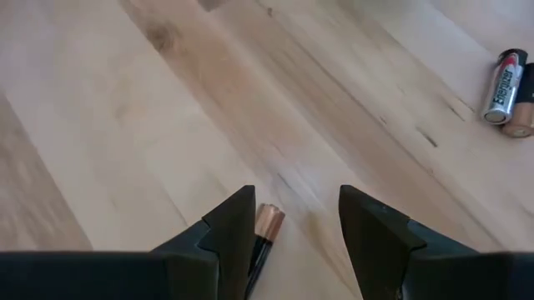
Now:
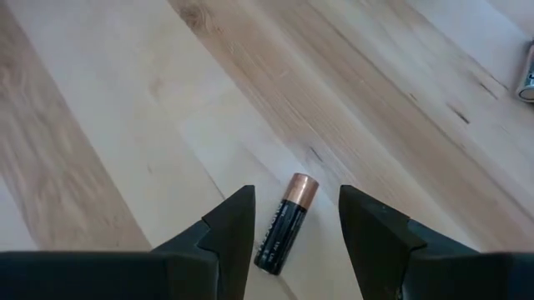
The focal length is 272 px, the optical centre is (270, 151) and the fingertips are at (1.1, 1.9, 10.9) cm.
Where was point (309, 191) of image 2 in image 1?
[275, 222]
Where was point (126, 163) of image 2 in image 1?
[87, 195]
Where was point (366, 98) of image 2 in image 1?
[336, 122]
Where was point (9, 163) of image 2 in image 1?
out of view
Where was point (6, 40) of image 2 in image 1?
out of view
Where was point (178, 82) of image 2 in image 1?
[143, 108]
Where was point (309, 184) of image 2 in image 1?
[275, 215]
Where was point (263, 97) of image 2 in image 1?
[230, 122]
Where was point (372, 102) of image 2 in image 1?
[342, 127]
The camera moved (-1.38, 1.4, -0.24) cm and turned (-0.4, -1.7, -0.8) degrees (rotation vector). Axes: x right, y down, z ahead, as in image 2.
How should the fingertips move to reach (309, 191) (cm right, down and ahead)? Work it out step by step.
Match in image 1: (275, 222)
Lens distortion: small
With the camera's turn undone = (275, 222) rotated by (0.4, 1.7, 0.8) degrees = (282, 220)
Parallax in y = 220 - 191 = 29 px
Pixels from centre = 220 - 151 = 69 px
Depth = (focal length * move down - pixels from centre * move ahead) / parallax = (272 * 1.4 - 69 * (-0.24)) / 29 = (380.8 - (-16.56)) / 29 = 397.36 / 29 = 13.7 cm
Right of the camera = (x - centre x) * depth / focal length = (309 - 270) * 13.7 / 272 = 2.0 cm
Down from the camera = (y - centre y) * depth / focal length = (191 - 151) * 13.7 / 272 = 2.0 cm
From the fingertips = (right, down, depth) - fingertips = (2.0, 2.0, 13.7) - (1.1, 1.9, 10.9) = (0.9, 0.1, 2.8) cm
Between the fingers? no
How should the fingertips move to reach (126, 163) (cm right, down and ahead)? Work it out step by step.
Match in image 1: (87, 195)
Lens distortion: small
With the camera's turn undone = (87, 195) rotated by (0.4, 1.7, 0.8) degrees = (98, 190)
Parallax in x = 98 - 126 = -28 px
Pixels from centre = 98 - 270 = -172 px
Depth = (focal length * move right - pixels from centre * move ahead) / parallax = (272 * (-1.38) - (-172) * (-0.24)) / (-28) = (-375.36 - 41.28) / (-28) = -416.64 / (-28) = 14.9 cm
Right of the camera = (x - centre x) * depth / focal length = (126 - 270) * 14.9 / 272 = -7.9 cm
Down from the camera = (y - centre y) * depth / focal length = (163 - 151) * 14.9 / 272 = 0.7 cm
From the fingertips = (right, down, depth) - fingertips = (-7.9, 0.7, 14.9) - (1.1, 1.9, 10.9) = (-9.0, -1.2, 4.0) cm
Between the fingers? no
